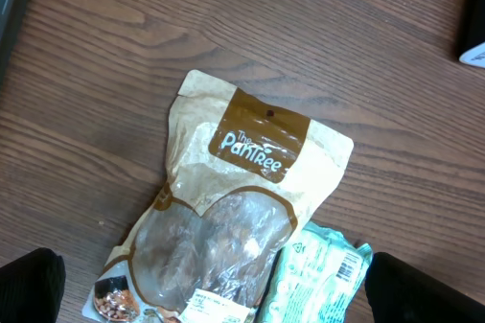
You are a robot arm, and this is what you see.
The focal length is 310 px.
**Splitting the image down the middle and listing items per half, on which half's list, left or right, does the teal packet at pixel 321,266 not appear?**
Left

**Which half of the photo could be discarded by mistake without losing the teal packet at pixel 321,266, right or left?**
Left

**Trimming the image from the bottom edge upward, which of the teal packet at pixel 321,266 or the Pantree pouch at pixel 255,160 stays visible longer?**
The Pantree pouch

